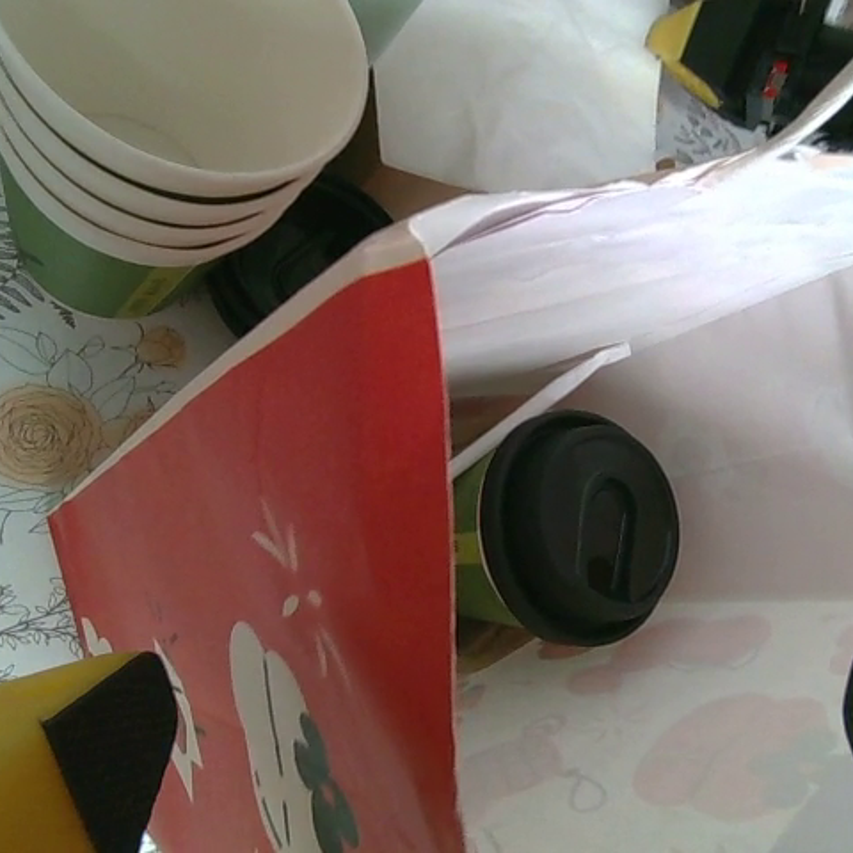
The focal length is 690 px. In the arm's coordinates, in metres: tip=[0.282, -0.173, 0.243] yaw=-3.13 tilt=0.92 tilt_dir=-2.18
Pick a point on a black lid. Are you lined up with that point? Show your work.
Black lid: pixel (286, 249)
Where the gripper would land if lowered straight down: (158, 636)
Offset right in the image ≈ 0.033 m
Offset up in the image ≈ 0.169 m
Image right, in the arm's axes = (cos(yaw), sin(yaw)) = (cos(-3.13), sin(-3.13)) = (-1.000, -0.012)
Image up, in the arm's axes = (-sin(yaw), cos(yaw)) = (0.012, -1.000)
Move = offset right × image right + offset up × image up = 0.033 × (-1.000, -0.012) + 0.169 × (0.012, -1.000) = (-0.031, -0.169) m
New position = tip + move = (0.282, -0.173) + (-0.031, -0.169) = (0.251, -0.342) m
Length of the move = √((-0.031)² + (-0.169)²) = 0.172 m
Lined up (within 0.02 m)? 0.172 ≥ 0.02, so no
